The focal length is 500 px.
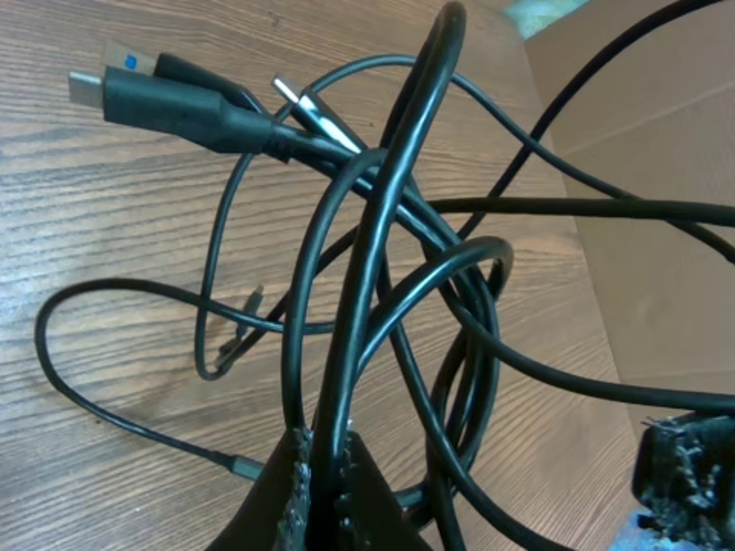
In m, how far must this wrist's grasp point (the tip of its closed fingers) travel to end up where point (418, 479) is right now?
0.39

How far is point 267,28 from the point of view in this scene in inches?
17.29

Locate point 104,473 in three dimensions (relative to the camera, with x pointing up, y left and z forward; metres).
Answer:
(-0.113, 0.149, 0.271)

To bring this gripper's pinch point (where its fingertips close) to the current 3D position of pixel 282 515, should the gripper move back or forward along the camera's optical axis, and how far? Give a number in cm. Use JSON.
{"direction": "back", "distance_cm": 3.4}

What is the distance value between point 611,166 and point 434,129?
0.37 metres

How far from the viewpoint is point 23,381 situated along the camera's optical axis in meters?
0.25

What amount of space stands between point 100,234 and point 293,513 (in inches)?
11.35

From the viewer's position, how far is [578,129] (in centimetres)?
83.9

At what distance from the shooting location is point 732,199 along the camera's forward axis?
71.3 cm

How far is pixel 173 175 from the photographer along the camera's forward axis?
343mm

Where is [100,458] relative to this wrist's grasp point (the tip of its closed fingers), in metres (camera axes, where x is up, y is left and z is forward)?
(-0.071, 0.144, 0.176)

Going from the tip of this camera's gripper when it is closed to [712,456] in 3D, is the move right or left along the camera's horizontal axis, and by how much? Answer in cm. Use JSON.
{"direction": "right", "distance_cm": 7.1}

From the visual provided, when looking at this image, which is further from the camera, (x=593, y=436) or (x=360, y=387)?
(x=593, y=436)

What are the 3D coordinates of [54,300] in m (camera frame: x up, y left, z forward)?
(-0.014, 0.179, 0.270)

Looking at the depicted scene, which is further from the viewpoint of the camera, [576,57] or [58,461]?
[576,57]

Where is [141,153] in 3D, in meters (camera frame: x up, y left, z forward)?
(0.083, 0.155, 0.329)

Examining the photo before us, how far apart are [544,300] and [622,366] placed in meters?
0.23

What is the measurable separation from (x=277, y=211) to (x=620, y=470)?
674 mm

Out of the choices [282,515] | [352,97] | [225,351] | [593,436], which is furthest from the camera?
[593,436]

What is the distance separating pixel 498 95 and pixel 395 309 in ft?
2.41

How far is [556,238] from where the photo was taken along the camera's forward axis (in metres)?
0.79

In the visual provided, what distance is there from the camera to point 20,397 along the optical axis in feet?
0.82

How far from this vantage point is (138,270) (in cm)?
31.0

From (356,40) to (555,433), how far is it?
0.53 meters

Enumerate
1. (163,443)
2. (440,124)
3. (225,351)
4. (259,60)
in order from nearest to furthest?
(163,443), (225,351), (259,60), (440,124)

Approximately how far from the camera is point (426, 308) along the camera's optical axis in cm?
51.6

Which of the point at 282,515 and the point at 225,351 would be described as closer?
the point at 282,515
